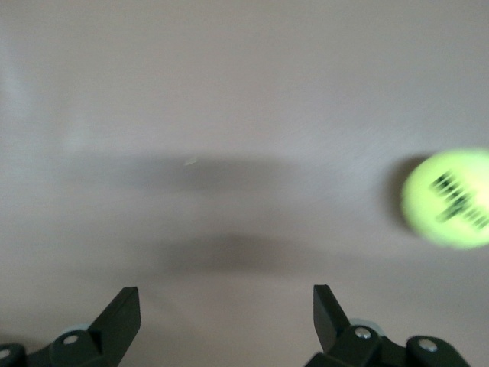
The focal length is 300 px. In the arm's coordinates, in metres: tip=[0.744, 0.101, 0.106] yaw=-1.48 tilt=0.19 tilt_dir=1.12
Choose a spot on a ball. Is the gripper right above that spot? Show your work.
Ball: at (450, 199)
Spot straight below the gripper: (253, 247)
Error right in the picture ≈ 0.144 m
Error up in the picture ≈ 0.047 m
Picture right, in the arm's axes = (cos(yaw), sin(yaw)) = (cos(-1.48), sin(-1.48)) = (0.091, -0.996)
Picture up, in the arm's axes = (-sin(yaw), cos(yaw)) = (0.996, 0.091)
Move = error right * picture right + error up * picture up = 0.144 * (0.091, -0.996) + 0.047 * (0.996, 0.091) = (0.060, -0.139) m
Target = tip + move = (0.744, 0.101) + (0.060, -0.139) = (0.804, -0.038) m
Distance to move = sqrt(0.060^2 + (-0.139)^2) = 0.151 m
Lined up (within 0.02 m)? 0.151 >= 0.02, so no
